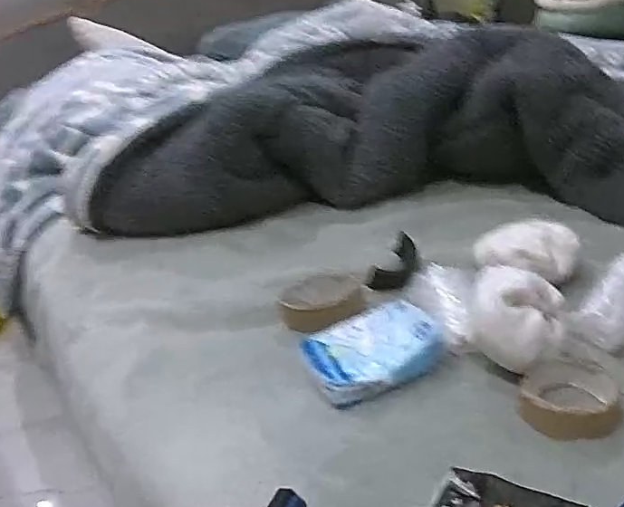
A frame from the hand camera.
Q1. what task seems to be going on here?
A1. it looks like small items scattered on a bed are about to be picked up or tidied, though nothing is clearly being handled yet.

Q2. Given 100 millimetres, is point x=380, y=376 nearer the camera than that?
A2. no

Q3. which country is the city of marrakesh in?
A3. morocco

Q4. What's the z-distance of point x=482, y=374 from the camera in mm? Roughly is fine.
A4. roughly 297 millimetres

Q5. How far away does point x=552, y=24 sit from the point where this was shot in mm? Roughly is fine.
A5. roughly 1770 millimetres

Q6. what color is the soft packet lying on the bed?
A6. it's light blue and white, with some darker blue at one end.

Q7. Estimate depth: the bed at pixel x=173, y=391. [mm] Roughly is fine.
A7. roughly 356 millimetres

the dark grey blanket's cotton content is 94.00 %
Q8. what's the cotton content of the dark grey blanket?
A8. the dark grey blanket's cotton content is 94.00 %.

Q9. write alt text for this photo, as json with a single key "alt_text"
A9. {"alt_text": "a slightly blurry view of a bed with a rumpled dark blanket at the back and a few small items scattered on the pale sheet"}

